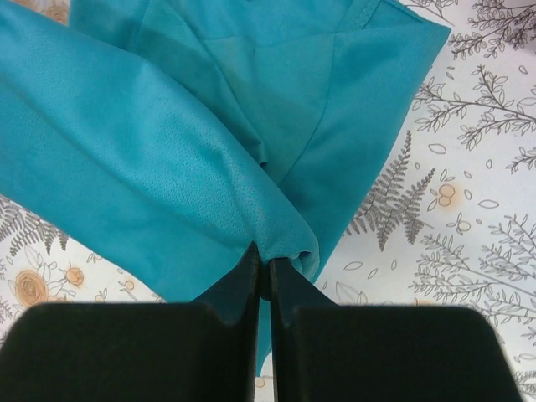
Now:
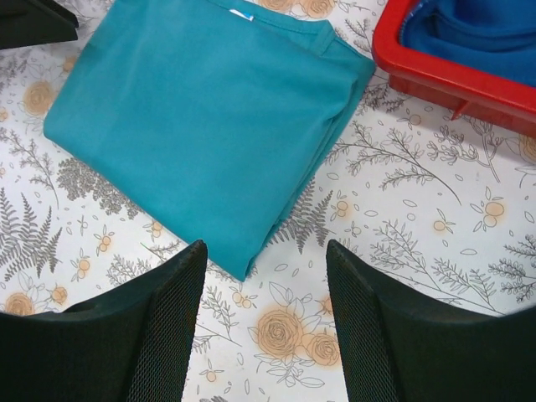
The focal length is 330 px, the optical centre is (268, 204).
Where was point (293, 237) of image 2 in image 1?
[373, 229]
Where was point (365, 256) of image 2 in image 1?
[472, 261]
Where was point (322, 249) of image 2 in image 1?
[413, 248]
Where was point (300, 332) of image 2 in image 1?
hidden
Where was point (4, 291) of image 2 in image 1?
[12, 267]
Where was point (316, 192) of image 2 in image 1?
[411, 170]
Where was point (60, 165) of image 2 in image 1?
hidden
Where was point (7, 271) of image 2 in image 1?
[11, 245]
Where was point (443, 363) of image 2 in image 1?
on the gripper
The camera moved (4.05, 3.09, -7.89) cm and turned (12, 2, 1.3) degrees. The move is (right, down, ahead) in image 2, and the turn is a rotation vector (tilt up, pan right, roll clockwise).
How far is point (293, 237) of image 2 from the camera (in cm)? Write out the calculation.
Match in image 1: (373, 229)
Lens distortion: small
Corrected for the turn = (373, 229) rotated by (-12, -2, -1.3) degrees = (365, 298)
Parallax in x = 365 − 293 = 72 px
Pixels from centre = 365 − 268 = 97 px
Depth = (focal length × move right − pixels from centre × move ahead) ÷ parallax = (330 × 4.05 − 97 × (-7.89)) ÷ 72 = (1336.5 − (-765.33)) ÷ 72 = 2101.83 ÷ 72 = 29.2 cm
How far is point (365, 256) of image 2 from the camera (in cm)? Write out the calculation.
Match in image 1: (472, 261)
Lens distortion: small
Corrected for the turn = (472, 261) rotated by (-12, -2, -1.3) degrees = (470, 329)
Parallax in x = 470 − 365 = 105 px
Pixels from centre = 470 − 268 = 202 px
Depth = (focal length × move right − pixels from centre × move ahead) ÷ parallax = (330 × 4.05 − 202 × (-7.89)) ÷ 105 = (1336.5 − (-1593.78)) ÷ 105 = 2930.28 ÷ 105 = 27.9 cm
